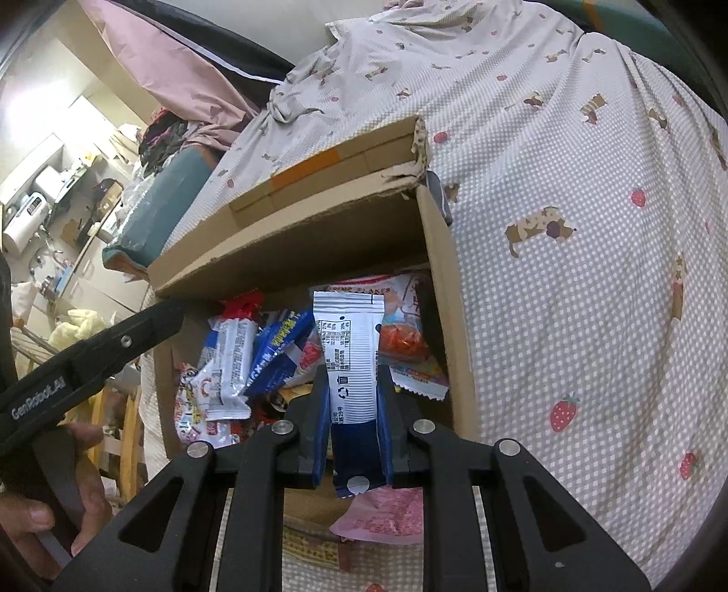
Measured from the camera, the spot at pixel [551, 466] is 13.4 centimetres away.
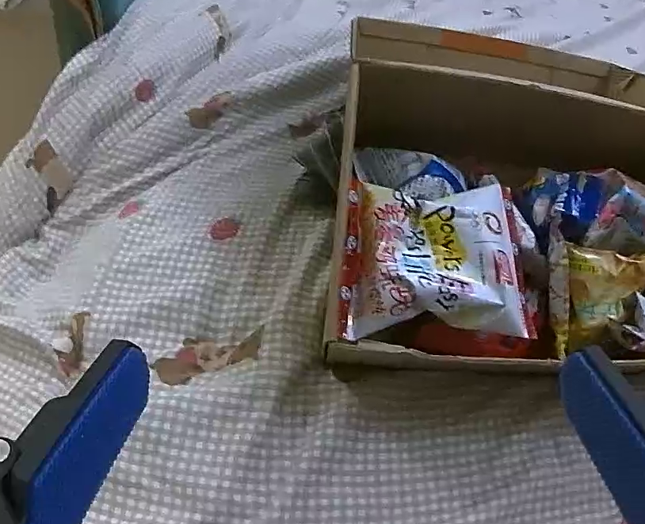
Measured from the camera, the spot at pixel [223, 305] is 34.3 centimetres away.
